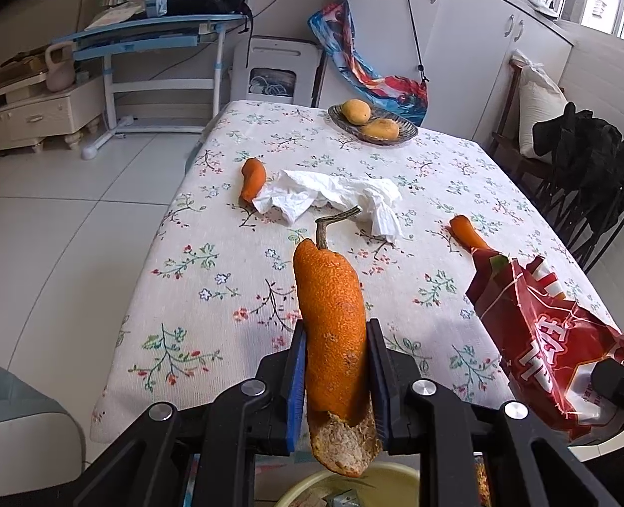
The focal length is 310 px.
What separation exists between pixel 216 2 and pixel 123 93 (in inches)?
34.84

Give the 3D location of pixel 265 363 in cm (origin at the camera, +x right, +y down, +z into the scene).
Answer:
(-1.6, 3.6, 9.5)

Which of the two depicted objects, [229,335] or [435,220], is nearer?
[229,335]

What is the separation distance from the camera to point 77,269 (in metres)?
0.682

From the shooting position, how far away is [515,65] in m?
1.002

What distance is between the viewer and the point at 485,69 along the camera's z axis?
1.051m

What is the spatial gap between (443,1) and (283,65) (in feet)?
2.425

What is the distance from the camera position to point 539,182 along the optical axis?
112.1cm

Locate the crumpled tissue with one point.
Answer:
[335,193]

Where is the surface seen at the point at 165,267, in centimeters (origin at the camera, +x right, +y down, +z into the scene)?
(-10.9, 1.1, 20.9)

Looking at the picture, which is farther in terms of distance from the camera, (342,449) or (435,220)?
(435,220)

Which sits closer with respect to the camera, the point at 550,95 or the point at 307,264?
the point at 307,264

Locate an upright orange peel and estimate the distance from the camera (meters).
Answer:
[329,317], 0.108 meters

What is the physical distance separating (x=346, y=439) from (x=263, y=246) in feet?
0.585

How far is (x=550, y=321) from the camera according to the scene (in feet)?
0.420

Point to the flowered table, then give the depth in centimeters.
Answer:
(216, 306), 19.6 centimeters

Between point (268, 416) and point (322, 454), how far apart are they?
0.032 meters

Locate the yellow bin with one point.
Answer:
(385, 481)

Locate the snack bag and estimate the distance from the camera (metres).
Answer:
(541,336), 0.121 metres

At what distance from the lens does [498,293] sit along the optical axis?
13.0cm

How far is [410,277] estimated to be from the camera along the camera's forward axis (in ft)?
0.809

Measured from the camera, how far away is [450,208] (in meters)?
0.342
